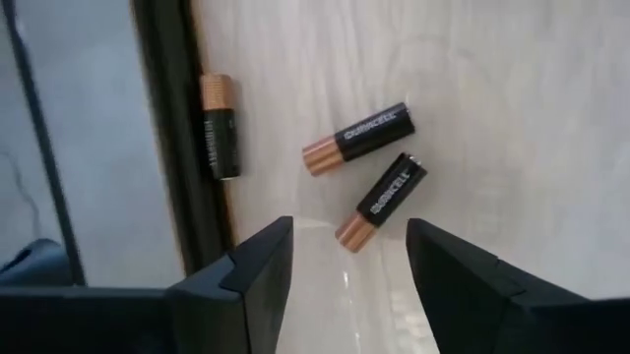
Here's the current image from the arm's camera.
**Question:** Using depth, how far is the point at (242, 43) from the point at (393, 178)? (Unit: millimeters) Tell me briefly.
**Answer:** Best guess: 94 mm.

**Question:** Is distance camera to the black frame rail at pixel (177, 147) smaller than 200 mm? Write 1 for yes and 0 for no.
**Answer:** 1

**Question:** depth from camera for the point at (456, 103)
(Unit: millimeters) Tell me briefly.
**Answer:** Somewhere near 131 mm.

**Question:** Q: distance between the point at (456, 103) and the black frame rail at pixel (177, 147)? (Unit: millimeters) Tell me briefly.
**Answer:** It comes to 125 mm.

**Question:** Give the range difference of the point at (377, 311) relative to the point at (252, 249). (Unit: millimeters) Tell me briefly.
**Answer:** The point at (377, 311) is farther by 70 mm.

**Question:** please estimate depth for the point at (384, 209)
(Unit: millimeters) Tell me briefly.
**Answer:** Maybe 134 mm.

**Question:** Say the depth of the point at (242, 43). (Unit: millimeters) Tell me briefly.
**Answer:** Maybe 150 mm.

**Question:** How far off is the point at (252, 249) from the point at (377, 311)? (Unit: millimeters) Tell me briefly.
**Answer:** ~95 mm

